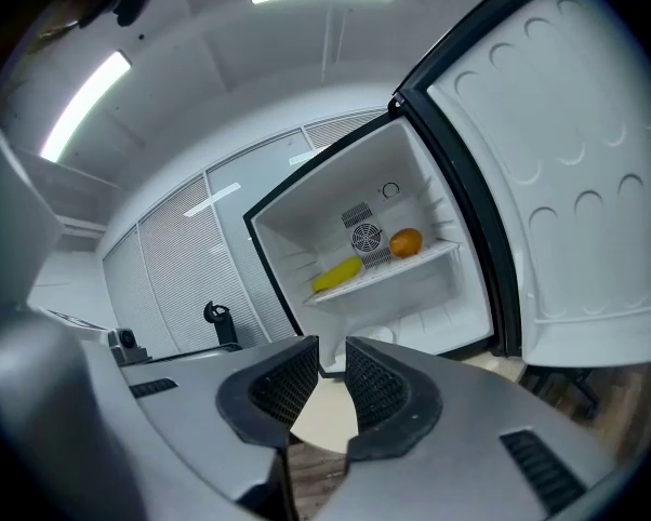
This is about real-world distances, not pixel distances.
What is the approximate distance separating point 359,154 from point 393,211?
0.685ft

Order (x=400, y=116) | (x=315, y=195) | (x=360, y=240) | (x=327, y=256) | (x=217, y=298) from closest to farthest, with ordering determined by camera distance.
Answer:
1. (x=400, y=116)
2. (x=315, y=195)
3. (x=360, y=240)
4. (x=327, y=256)
5. (x=217, y=298)

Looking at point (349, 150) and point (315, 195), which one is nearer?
point (349, 150)

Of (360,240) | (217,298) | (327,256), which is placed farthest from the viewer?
(217,298)

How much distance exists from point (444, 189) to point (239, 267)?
1507mm

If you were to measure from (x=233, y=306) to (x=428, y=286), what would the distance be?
150.7cm

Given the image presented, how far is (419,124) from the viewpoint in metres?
0.169

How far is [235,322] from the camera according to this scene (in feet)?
4.410

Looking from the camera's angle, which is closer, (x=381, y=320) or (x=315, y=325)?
(x=315, y=325)

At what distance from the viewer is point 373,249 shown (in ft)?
1.503

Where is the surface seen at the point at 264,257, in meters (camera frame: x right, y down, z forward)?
(-0.141, -0.006, 0.366)

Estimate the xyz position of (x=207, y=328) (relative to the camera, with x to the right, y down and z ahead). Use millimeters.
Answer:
(-1155, 657, 1335)

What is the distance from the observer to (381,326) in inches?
16.09

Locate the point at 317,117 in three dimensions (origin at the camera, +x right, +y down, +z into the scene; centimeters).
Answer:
(-9.8, -152.7, 141.0)

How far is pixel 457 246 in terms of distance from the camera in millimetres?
238

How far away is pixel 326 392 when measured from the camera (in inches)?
13.74

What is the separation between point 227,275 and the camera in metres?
1.355

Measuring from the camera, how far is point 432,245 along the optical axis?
34.1cm

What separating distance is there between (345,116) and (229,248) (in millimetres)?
1804

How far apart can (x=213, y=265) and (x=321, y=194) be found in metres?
1.431

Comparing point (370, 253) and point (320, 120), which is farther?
point (320, 120)

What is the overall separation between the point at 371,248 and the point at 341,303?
0.208 metres

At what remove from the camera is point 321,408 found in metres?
0.308
